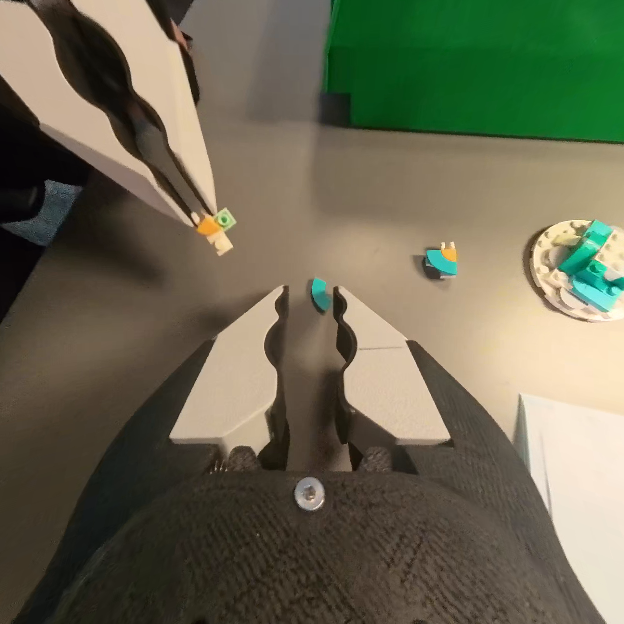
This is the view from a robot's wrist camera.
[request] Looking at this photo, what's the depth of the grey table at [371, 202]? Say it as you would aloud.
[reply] Eighteen centimetres
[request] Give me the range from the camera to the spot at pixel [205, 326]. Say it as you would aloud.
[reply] Sixteen centimetres
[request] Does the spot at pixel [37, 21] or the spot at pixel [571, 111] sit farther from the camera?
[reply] The spot at pixel [571, 111]
